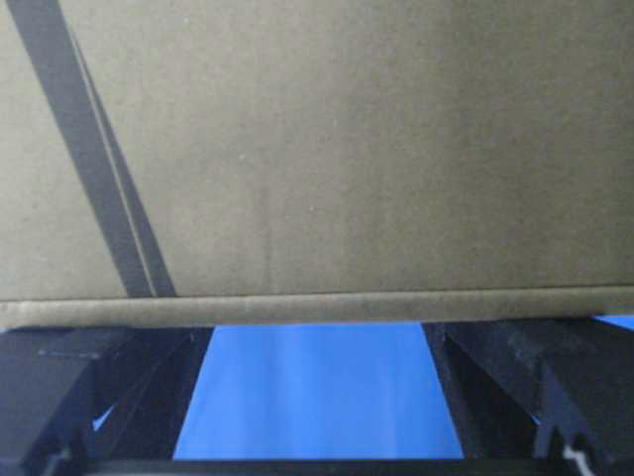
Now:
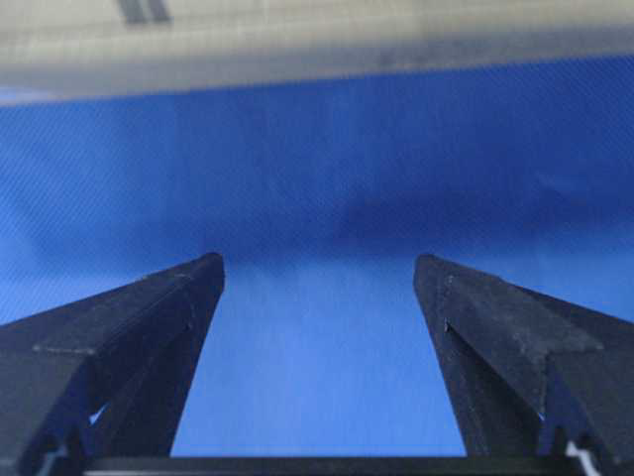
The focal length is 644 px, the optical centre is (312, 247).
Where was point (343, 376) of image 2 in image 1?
[307, 332]
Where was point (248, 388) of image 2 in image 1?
[267, 336]
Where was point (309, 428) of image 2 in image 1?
[292, 354]
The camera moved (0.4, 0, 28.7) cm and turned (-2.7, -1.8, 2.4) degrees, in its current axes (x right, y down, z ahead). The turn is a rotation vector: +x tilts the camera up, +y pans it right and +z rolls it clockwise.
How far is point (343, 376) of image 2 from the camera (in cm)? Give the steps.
Same point in image 1: (307, 332)
Lens distortion: small
With the camera's turn undone = (307, 332) rotated by (2.7, 1.8, -2.4) degrees = (330, 301)
Shift in y = 301 − 376 = -75 px
Pixels from centre = 301 − 247 = 54 px
Depth = (focal length × move down − pixels from centre × move ahead) / shift = (644 × 0 − 54 × 28.7) / (-75) = (0 − 1549.8) / (-75) = -1549.8 / (-75) = 20.7 cm
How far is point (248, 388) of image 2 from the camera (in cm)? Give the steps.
Same point in image 1: (267, 336)
Lens distortion: small
With the camera's turn undone = (267, 336) rotated by (2.7, 1.8, -2.4) degrees = (291, 307)
Shift in y = 307 − 388 = -81 px
Pixels from centre = 307 − 247 = 60 px
Depth = (focal length × move down − pixels from centre × move ahead) / shift = (644 × 0 − 60 × 28.7) / (-81) = (0 − 1722) / (-81) = -1722 / (-81) = 21.3 cm
